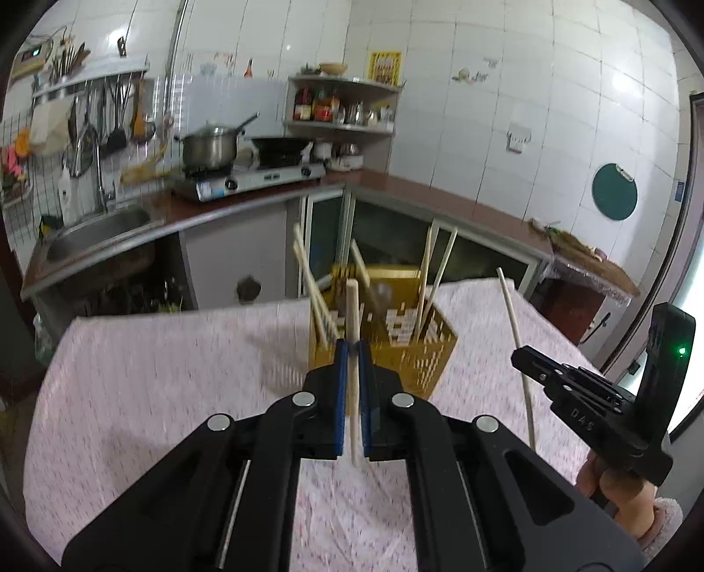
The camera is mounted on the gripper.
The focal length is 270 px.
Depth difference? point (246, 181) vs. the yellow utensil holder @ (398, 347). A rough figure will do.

73 centimeters

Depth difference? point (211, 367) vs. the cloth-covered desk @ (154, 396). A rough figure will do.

7 centimeters

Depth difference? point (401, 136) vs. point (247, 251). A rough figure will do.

54 centimeters

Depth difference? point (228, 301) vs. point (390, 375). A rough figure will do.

104 centimeters

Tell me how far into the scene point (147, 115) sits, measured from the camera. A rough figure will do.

80 centimeters

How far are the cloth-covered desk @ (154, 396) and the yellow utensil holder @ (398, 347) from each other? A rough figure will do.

33 centimeters

